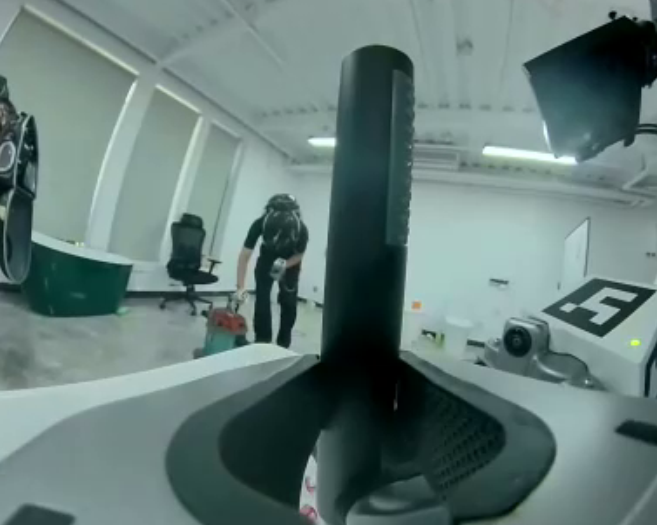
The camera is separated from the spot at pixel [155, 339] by two hundred twenty-six centimetres.
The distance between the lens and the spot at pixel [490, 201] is three hundred sixty-eight centimetres.
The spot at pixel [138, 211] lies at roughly two hundred eighty-nine centimetres from the camera.
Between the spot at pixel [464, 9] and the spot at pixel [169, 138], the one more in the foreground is the spot at pixel [464, 9].
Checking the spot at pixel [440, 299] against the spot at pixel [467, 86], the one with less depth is the spot at pixel [467, 86].
